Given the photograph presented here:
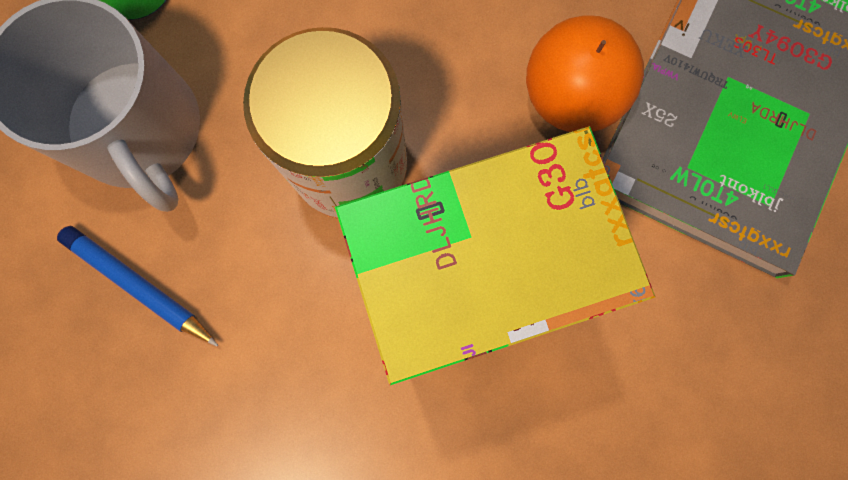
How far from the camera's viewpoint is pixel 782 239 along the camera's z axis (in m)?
0.358

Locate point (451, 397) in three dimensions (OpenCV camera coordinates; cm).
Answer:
(1.7, 9.5, 36.3)

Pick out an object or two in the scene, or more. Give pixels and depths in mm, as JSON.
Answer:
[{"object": "mug", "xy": [87, 87], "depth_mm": 391}, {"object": "box", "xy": [492, 254], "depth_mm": 216}]

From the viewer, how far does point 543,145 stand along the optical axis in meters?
0.223

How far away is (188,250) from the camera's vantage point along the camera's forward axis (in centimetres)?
37.8

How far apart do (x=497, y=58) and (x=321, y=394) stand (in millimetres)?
244

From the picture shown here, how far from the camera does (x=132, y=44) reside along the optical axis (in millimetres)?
364

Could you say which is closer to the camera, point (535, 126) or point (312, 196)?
point (312, 196)

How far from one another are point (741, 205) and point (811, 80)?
94 millimetres

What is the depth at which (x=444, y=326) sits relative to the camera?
8.35 inches

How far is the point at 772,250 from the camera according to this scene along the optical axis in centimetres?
35.7

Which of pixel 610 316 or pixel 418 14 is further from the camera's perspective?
pixel 418 14

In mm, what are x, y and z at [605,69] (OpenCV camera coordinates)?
(100, -94, 331)

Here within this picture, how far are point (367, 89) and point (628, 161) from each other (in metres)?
0.176

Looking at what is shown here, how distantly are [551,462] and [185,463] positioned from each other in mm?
218

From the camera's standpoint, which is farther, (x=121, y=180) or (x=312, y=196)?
(x=121, y=180)

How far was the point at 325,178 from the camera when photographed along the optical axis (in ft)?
0.917

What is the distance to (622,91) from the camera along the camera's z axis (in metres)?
0.337
